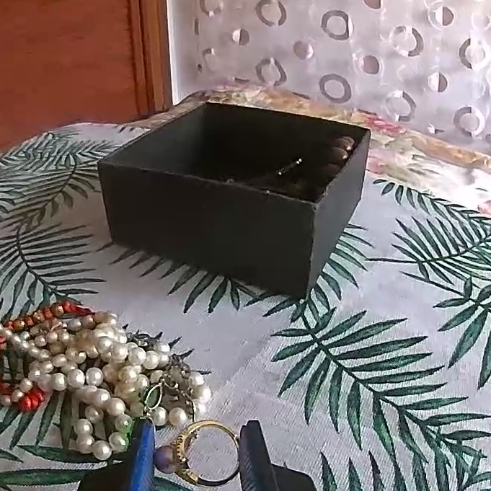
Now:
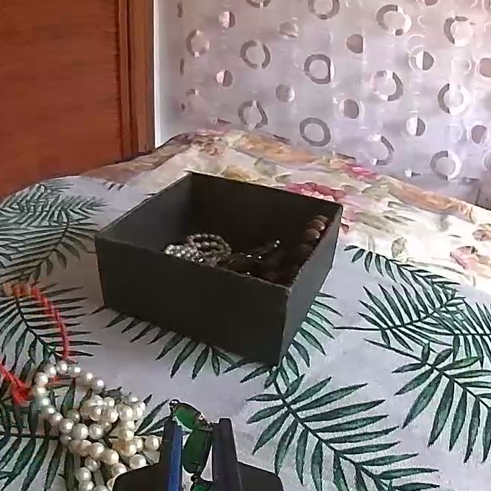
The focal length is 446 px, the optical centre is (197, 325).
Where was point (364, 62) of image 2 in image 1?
[382, 17]
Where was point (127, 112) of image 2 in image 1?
[141, 70]
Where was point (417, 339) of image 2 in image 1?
[457, 274]
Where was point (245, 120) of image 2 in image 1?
[264, 78]
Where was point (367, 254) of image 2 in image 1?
[397, 188]
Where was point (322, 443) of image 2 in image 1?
[359, 384]
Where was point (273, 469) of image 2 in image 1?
[303, 412]
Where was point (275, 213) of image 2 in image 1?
[296, 142]
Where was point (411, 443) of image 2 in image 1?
[459, 384]
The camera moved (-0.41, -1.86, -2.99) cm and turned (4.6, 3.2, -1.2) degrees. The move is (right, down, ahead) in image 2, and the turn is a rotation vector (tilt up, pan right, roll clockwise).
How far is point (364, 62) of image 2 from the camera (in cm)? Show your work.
Same point in image 1: (382, 17)
Lens distortion: too large to triangulate
Depth by eye: about 165.2 cm
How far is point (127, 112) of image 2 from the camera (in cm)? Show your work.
Same point in image 1: (141, 70)
Lens distortion: too large to triangulate
Depth by eye: about 134.0 cm
